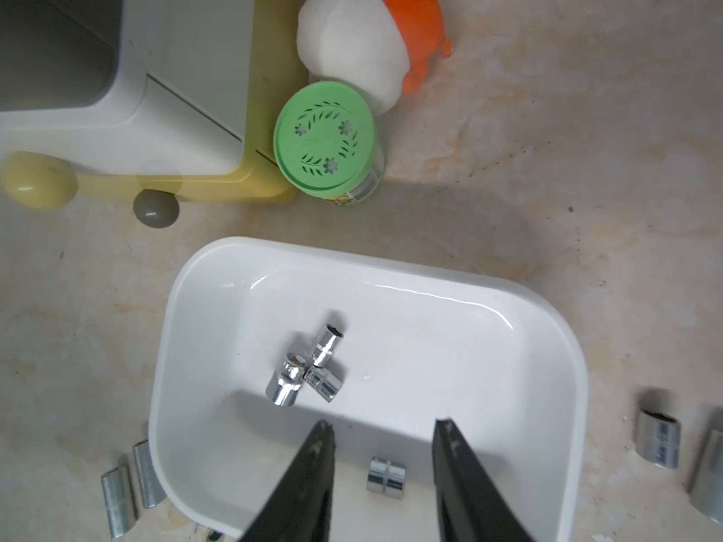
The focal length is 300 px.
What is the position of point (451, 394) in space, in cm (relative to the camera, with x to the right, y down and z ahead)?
(6.5, 8.2, 21.6)

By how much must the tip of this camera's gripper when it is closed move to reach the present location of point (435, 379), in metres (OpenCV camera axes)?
(0.050, 0.024, 0.123)

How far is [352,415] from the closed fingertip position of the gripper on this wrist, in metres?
0.146

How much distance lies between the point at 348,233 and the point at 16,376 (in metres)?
0.355

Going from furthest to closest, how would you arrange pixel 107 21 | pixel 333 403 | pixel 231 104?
pixel 333 403 > pixel 231 104 > pixel 107 21

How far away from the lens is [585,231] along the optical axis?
0.203m

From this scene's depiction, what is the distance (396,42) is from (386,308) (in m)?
0.162

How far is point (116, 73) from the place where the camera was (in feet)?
0.352

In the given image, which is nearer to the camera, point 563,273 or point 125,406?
point 563,273

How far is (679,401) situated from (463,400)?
13.5cm

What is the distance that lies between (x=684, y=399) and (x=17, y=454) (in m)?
0.556

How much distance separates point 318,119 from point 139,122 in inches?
3.83

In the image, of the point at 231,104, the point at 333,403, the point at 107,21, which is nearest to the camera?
the point at 107,21

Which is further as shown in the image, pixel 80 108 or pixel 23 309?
pixel 23 309

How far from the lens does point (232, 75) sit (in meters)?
0.161

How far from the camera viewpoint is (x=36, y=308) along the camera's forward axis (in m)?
0.306

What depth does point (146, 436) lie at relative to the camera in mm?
278

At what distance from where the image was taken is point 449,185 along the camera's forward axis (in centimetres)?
22.3

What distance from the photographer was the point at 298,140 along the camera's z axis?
19.3cm

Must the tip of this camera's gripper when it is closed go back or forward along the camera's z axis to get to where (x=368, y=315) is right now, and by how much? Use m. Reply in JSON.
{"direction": "forward", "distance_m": 0.134}

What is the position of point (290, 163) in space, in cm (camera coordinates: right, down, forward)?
(-4.5, -6.4, 19.4)

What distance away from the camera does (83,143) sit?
0.139 m

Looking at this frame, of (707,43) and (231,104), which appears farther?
(707,43)

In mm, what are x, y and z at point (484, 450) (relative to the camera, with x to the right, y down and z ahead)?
(86, 117, 212)

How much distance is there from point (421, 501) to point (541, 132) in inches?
10.32

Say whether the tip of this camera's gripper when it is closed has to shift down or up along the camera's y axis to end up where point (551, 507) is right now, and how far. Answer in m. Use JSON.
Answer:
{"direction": "down", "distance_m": 0.064}

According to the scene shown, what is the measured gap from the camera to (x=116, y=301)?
11.27 inches
